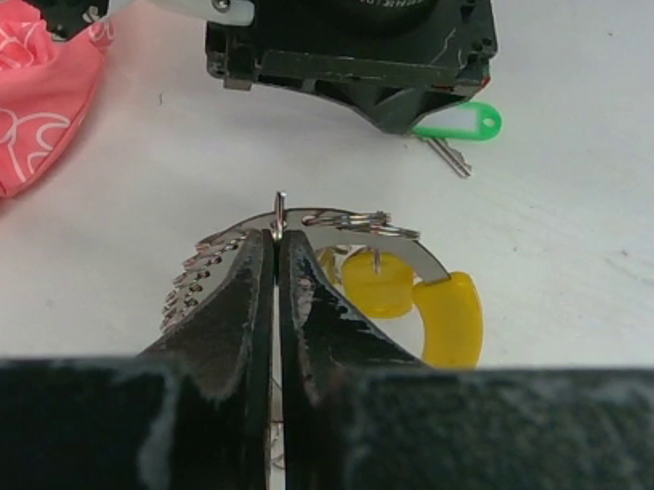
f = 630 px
Where would the green key near <459, 120> land, top or bottom, once the image is given a quarter-turn counterclockwise? top
Suppose the planner flips the frame vertically. Which side, right or left, holds the yellow key near <438, 317>? right
To come at the green key near <459, 120> from its side facing away from the gripper, should you approach it from its left or right, in the camera's view? right
Cropping slivers off the image's upper edge, which object is lost sooner, the yellow key near <438, 317> or the green key near <459, 120>? the green key
If someone denied that the green key near <459, 120> is farther from the camera than the yellow key near <438, 317>, would they be right or wrong? wrong
In a 1x2 grid whose cells are indexed by decreasing x, which cell contains the yellow key near <438, 317>, column 0 or column 1? column 0
